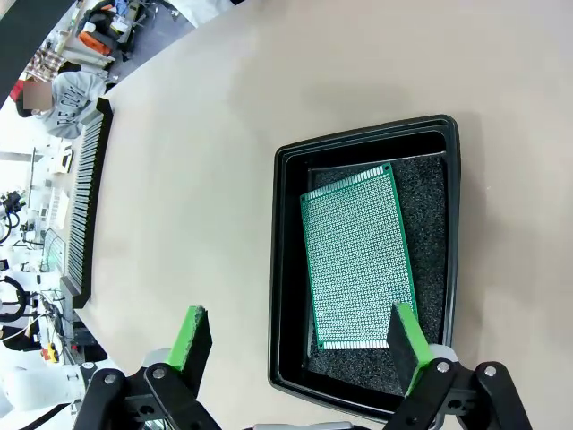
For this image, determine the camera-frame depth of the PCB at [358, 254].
Close to 21.2 centimetres.
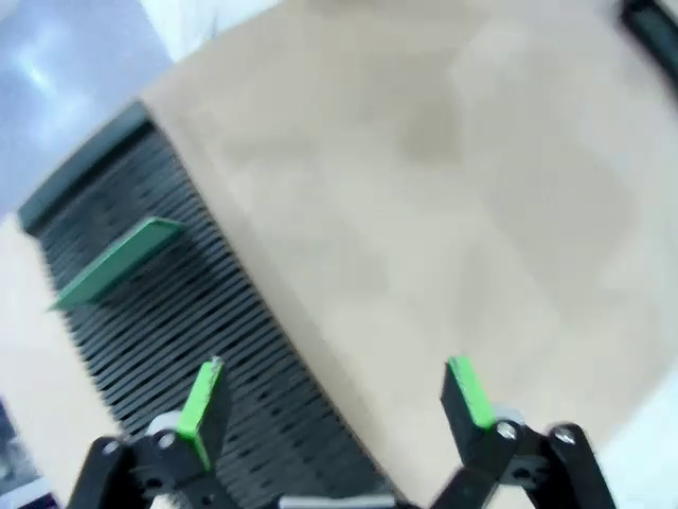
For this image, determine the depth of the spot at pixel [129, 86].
Close to 136.6 centimetres.
